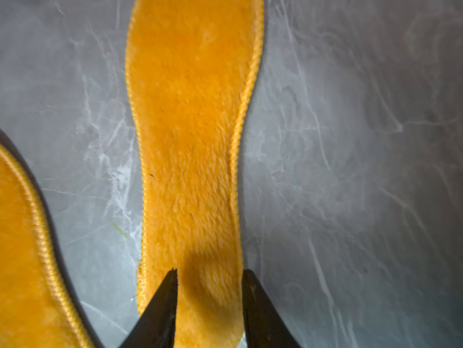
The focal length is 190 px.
The move that takes the tool tip to the fuzzy orange insole located at (193, 51), in its own frame, is 1 cm to the left, 9 cm up and 6 cm forward.
